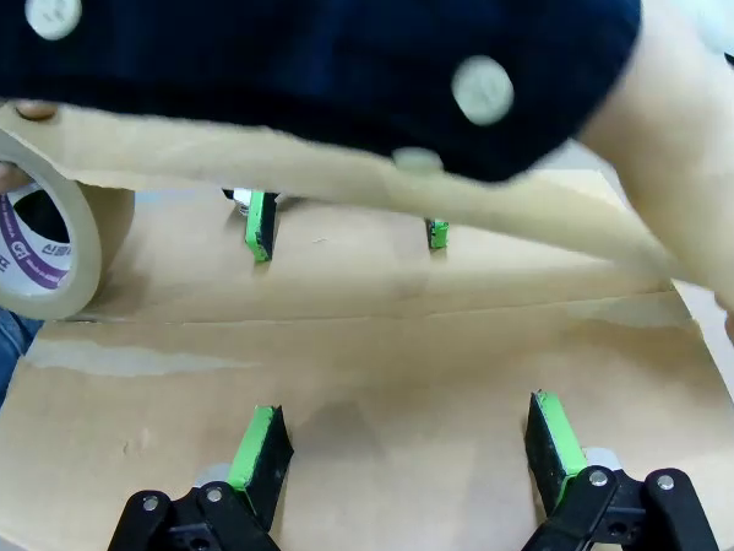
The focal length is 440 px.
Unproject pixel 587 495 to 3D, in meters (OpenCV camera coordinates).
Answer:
(0.053, 0.053, 0.089)

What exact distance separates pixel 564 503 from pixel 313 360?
11.9 cm

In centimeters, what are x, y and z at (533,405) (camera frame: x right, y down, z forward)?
(5.6, 4.3, 13.7)

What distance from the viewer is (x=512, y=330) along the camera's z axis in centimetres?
18.4

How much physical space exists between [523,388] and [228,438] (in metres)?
0.116

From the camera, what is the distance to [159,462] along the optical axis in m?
0.152

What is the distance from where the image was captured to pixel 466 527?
0.417 ft

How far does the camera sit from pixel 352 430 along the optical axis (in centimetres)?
15.9

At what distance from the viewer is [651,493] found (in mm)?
82

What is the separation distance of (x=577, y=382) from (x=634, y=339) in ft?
0.124

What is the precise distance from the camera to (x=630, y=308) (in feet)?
0.600

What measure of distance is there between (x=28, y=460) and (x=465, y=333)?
0.213 metres

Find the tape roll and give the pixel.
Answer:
(34,239)

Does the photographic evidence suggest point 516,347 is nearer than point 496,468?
No

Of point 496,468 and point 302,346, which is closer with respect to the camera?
point 496,468

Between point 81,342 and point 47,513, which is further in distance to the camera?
point 81,342

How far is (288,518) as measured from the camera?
0.135 m

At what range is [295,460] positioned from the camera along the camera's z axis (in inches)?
5.93
